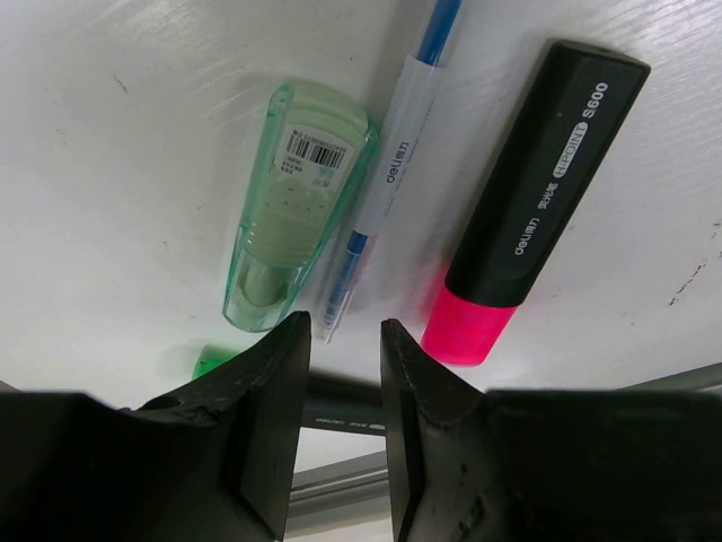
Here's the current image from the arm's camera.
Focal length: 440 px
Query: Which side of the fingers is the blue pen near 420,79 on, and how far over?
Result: right 1.9 cm
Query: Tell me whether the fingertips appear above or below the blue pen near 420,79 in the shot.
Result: below
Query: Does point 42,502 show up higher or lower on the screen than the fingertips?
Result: lower
